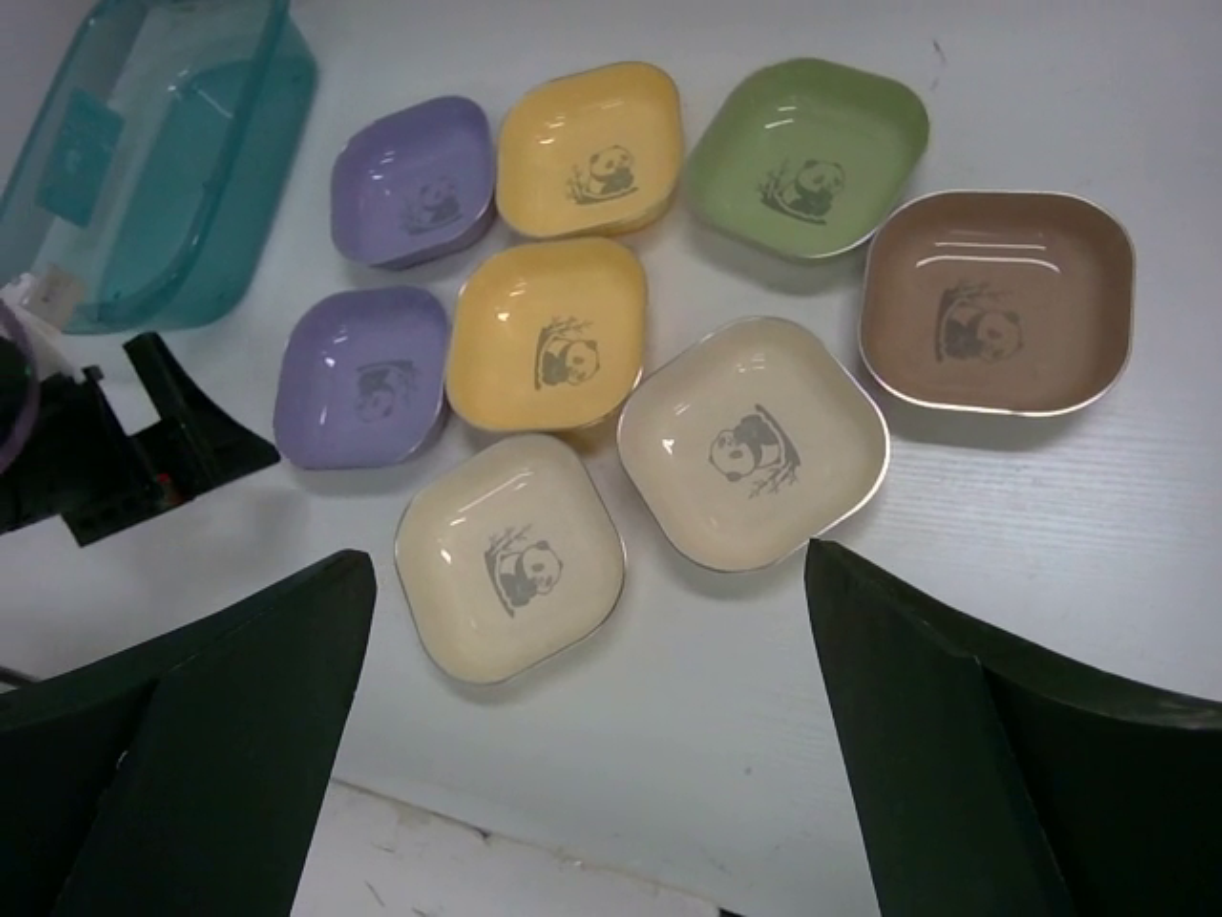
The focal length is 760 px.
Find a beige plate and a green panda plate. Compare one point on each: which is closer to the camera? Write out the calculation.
Beige plate: at (753, 444), depth ≈ 48.0 cm
Green panda plate: at (812, 148), depth ≈ 53.0 cm
Comparison: 48.0 < 53.0
Closer: beige plate
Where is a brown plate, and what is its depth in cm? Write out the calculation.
Position in the image: (999, 291)
Edge pixels: (991, 411), (1002, 192)
Apparent size = √((1002 - 991)² + (411 - 192)²) = 219 px
Actual size ≈ 13.8 cm
Depth = focal length · actual size / apparent size = 760 · 13.8 / 219 = 47.9 cm
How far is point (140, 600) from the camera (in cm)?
58.7
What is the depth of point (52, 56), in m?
0.795
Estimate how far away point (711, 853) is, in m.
0.418
